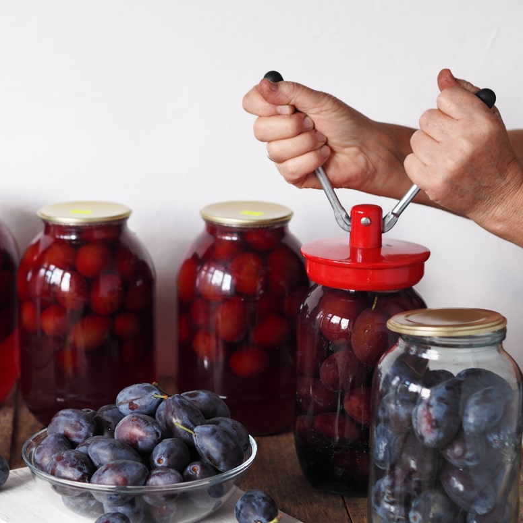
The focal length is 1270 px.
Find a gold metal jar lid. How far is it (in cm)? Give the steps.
Position in the image: (447, 322)
Endpoints: (387, 322), (506, 321)
Span in pixels = √((506 - 387)² + (322 - 321)²) = 119 px
Actual span ≈ 8.6 cm
Distance from the camera = focal length · actual span / span in pixels = 1270 · 8.6 / 119 = 91.8 cm
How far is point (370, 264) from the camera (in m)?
1.004
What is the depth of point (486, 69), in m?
1.298
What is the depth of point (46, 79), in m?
1.298
